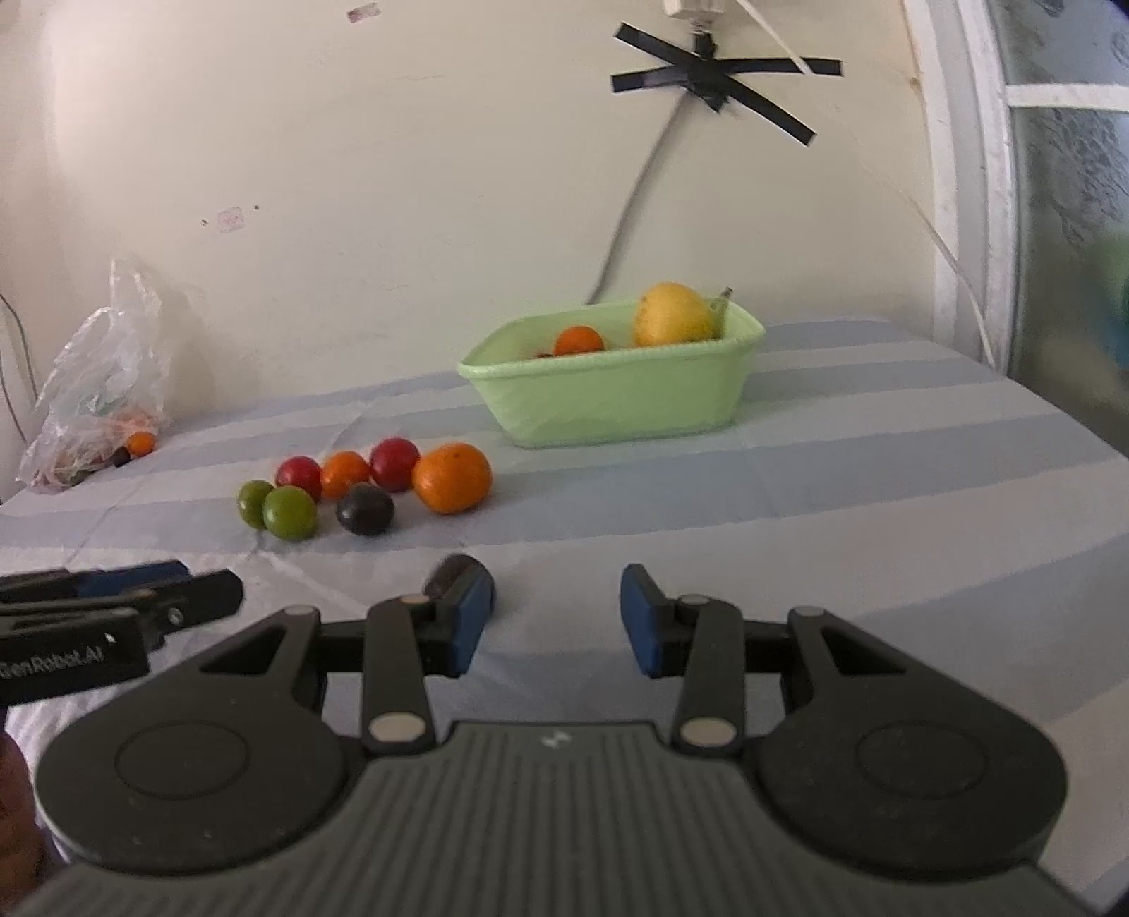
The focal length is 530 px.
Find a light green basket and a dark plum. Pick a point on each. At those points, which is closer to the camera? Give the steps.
Light green basket: at (622, 403), depth ≈ 27.0 cm
Dark plum: at (365, 508), depth ≈ 23.5 cm
Depths: 23.5 < 27.0
Closer: dark plum
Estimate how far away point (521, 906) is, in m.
0.032
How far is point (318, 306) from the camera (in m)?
0.494
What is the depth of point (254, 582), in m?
0.220
